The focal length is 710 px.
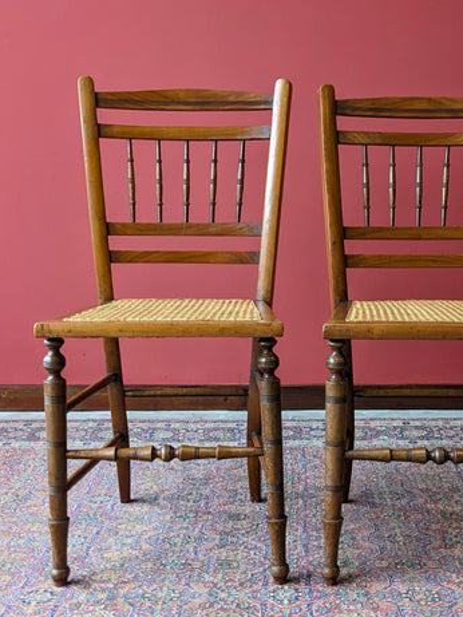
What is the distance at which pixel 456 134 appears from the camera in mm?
1749

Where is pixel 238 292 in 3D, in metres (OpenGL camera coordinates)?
(0.03, 0.06, -2.51)

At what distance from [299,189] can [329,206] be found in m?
0.80

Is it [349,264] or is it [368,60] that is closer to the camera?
[349,264]

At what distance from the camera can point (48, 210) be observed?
8.41 ft

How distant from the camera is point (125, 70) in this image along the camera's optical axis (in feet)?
8.12

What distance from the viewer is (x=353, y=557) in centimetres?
156

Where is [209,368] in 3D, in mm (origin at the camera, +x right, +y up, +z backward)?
(-77, -218, -2593)

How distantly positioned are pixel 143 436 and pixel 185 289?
1.74 ft

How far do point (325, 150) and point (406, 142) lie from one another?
211 mm

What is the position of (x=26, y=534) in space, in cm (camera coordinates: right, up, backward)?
(-48, -54, -173)

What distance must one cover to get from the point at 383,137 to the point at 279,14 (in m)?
0.90

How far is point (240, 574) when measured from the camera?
4.92 feet

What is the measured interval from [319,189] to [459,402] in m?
0.92

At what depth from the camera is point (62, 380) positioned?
145cm

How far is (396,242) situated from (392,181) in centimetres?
63

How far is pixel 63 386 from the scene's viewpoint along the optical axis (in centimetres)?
146

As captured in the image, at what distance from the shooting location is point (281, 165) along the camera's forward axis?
1694 mm

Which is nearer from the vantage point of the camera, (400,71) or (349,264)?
(349,264)

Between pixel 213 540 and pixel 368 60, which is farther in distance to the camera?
pixel 368 60

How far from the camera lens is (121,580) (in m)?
1.51
